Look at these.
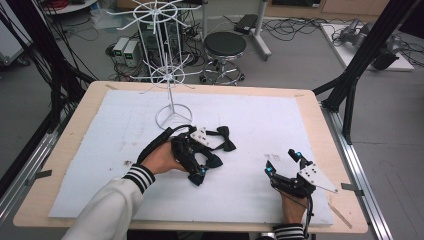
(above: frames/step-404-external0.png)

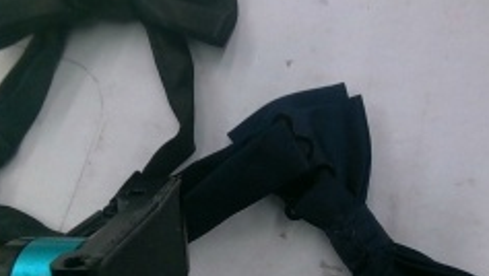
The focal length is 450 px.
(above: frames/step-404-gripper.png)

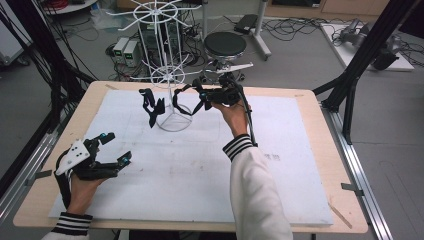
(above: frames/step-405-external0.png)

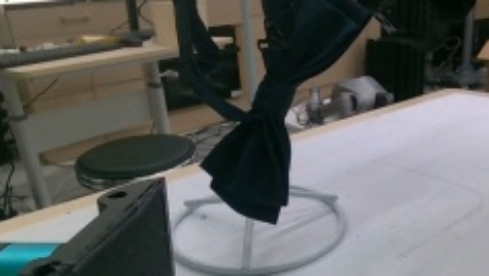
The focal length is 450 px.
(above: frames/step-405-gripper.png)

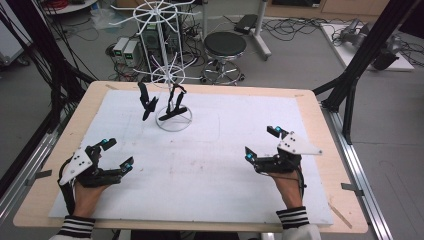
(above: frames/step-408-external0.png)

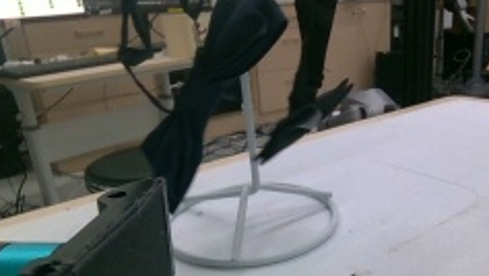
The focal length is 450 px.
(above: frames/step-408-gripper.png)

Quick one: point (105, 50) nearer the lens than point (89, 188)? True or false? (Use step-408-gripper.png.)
False.
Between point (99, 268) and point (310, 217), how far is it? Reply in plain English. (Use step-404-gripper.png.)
It comes to 9.2 centimeters.
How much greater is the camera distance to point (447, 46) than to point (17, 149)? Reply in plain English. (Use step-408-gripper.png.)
88.4 centimeters.
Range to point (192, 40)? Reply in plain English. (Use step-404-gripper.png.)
About 19.3 centimeters.
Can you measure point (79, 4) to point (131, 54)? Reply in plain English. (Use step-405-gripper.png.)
They're about 109.4 centimeters apart.
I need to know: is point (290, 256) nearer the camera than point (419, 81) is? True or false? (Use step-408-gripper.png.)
True.
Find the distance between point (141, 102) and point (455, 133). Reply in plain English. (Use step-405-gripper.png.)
Estimated: 165.9 centimeters.
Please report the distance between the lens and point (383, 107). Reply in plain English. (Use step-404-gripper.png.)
The camera is 16.9 centimeters from point (383, 107).
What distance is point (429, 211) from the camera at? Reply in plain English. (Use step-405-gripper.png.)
Its depth is about 33.7 centimeters.
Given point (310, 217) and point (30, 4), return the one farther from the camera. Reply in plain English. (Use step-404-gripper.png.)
Point (30, 4) is deeper.
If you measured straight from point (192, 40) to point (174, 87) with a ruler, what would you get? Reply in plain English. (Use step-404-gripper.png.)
Roughly 2.5 centimeters in a straight line.
